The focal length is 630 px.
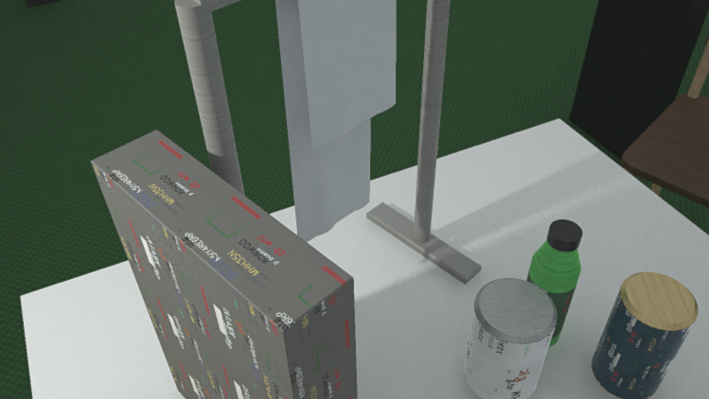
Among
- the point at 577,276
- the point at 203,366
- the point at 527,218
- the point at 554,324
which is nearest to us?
the point at 203,366

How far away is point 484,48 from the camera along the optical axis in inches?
111.62

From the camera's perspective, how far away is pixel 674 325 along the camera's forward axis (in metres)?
0.526

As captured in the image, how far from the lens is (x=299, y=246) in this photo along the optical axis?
0.370 m

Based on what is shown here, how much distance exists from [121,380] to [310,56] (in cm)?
39.3

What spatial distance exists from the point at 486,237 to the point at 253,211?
1.466 feet

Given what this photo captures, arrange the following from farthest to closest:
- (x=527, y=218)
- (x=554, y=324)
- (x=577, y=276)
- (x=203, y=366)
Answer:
(x=527, y=218)
(x=577, y=276)
(x=554, y=324)
(x=203, y=366)

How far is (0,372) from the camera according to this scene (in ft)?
5.346

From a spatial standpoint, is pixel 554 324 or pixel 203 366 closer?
pixel 203 366

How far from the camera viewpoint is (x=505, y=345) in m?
0.541

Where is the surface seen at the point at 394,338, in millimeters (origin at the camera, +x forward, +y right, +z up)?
(668, 43, -148)

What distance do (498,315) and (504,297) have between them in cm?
2.2

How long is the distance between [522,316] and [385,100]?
0.225 m

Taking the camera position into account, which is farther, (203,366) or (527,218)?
(527,218)

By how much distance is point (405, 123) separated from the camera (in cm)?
240.8

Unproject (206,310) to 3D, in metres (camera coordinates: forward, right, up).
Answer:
(0.410, -0.095, -0.072)

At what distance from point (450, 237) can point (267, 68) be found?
82.88 inches

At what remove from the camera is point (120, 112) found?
249.3cm

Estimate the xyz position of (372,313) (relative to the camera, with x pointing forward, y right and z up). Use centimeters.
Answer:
(69.4, 2.0, -12.6)

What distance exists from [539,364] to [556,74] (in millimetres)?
2310

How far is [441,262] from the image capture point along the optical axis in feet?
2.405

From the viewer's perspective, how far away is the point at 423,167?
2.226 feet
